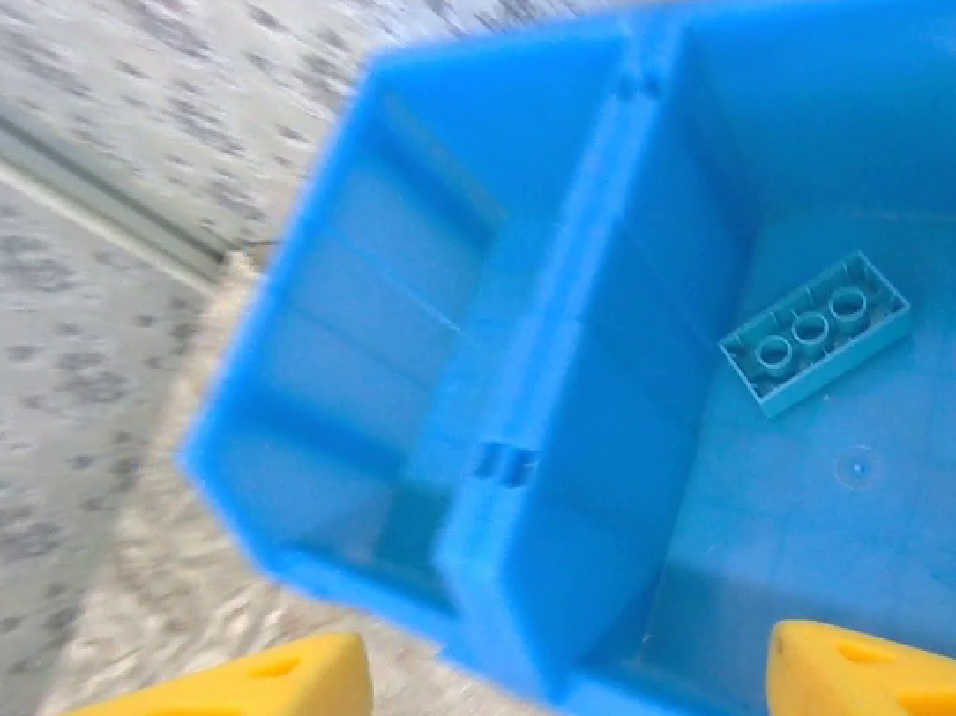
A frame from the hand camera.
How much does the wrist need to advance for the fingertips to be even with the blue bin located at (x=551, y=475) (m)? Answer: Still 0.102 meters.
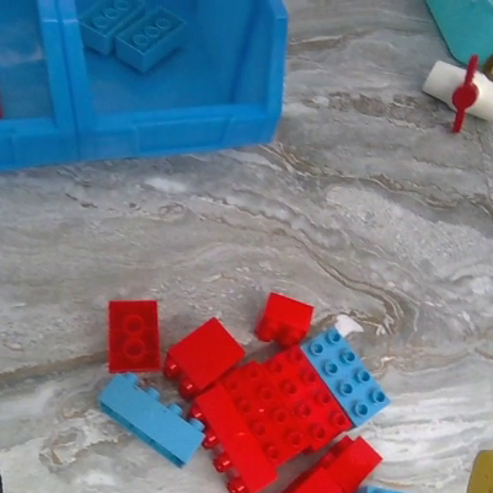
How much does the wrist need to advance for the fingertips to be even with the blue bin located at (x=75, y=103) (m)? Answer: Still 0.271 meters.
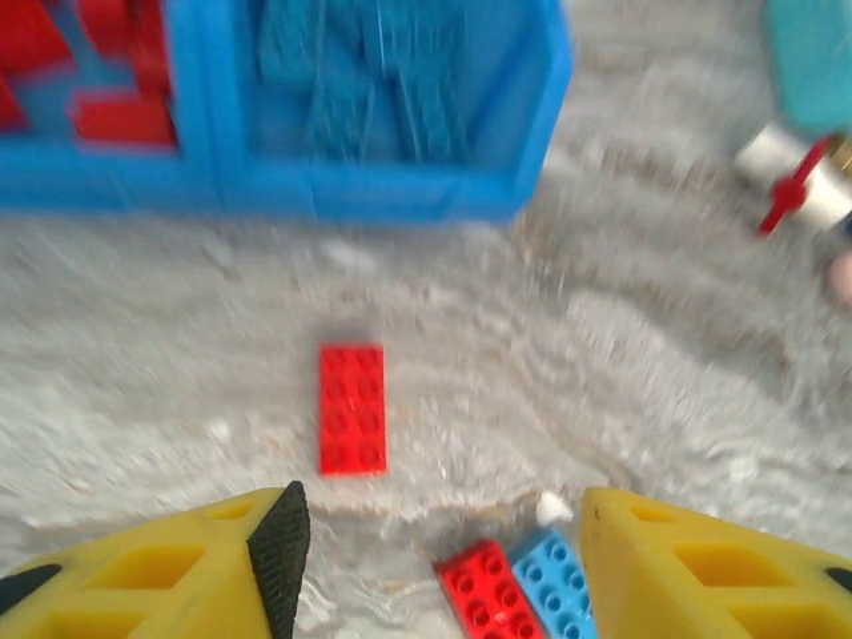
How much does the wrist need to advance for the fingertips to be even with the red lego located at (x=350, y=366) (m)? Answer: Still 0.158 meters.
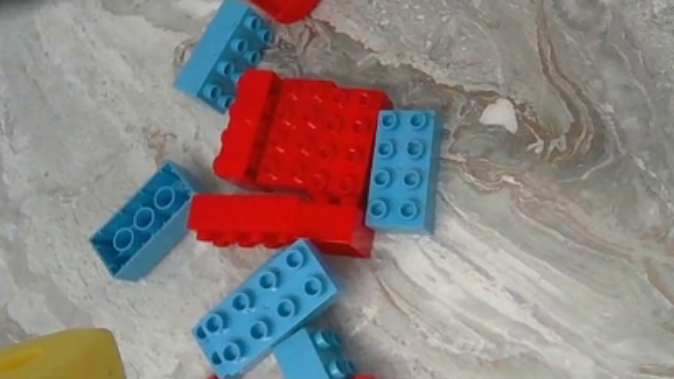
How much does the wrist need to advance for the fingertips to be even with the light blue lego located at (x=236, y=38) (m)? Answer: Still 0.297 meters.
